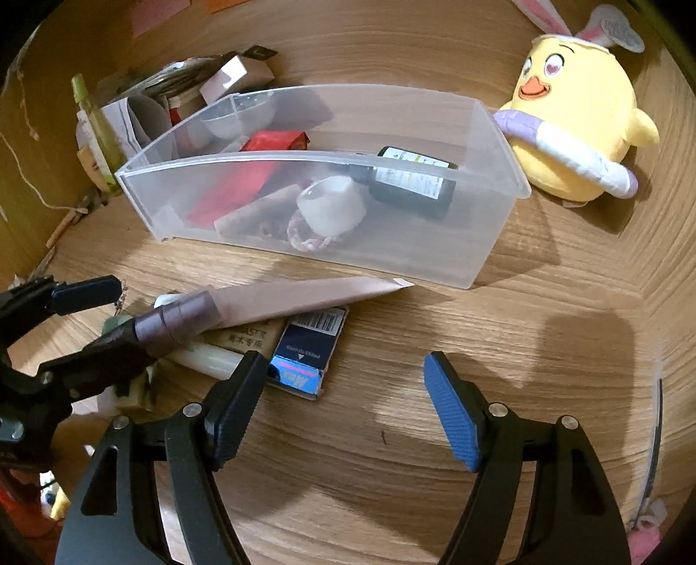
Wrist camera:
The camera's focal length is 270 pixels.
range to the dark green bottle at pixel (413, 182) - 101 mm
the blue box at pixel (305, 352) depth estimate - 125 mm
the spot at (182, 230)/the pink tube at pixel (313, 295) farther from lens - The spot at (182, 230)
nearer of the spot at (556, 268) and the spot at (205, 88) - The spot at (556, 268)
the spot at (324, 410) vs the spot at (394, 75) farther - The spot at (394, 75)
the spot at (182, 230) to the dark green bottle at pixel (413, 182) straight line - 177 mm
